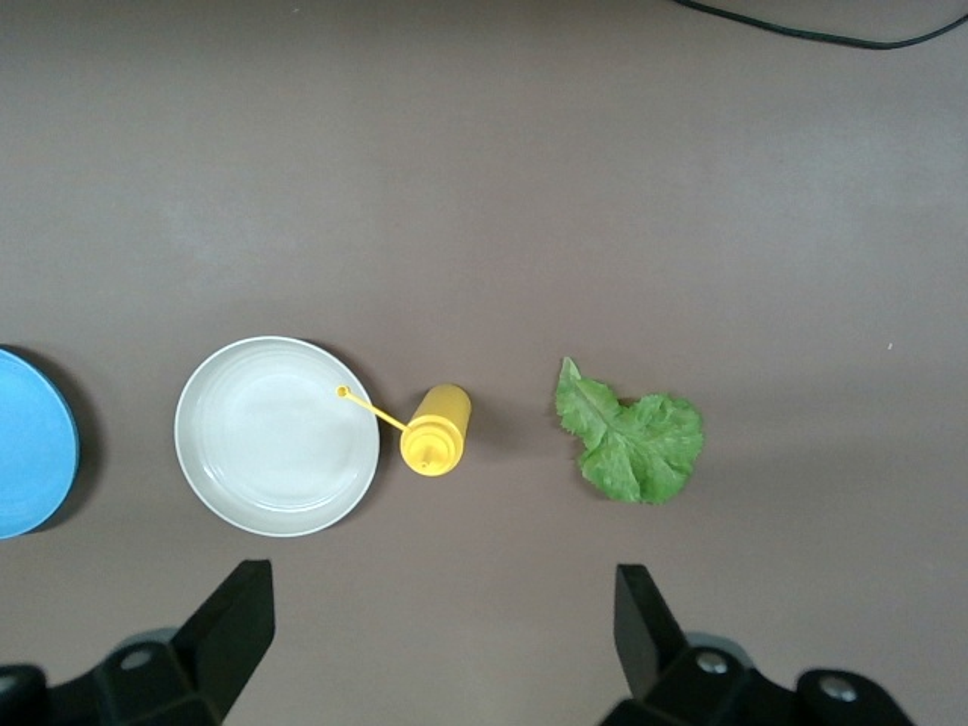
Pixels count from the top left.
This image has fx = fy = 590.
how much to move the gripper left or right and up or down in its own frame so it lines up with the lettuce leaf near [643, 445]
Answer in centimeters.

16.5cm right, 6.4cm down

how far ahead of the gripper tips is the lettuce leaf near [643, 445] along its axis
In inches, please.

15.6in

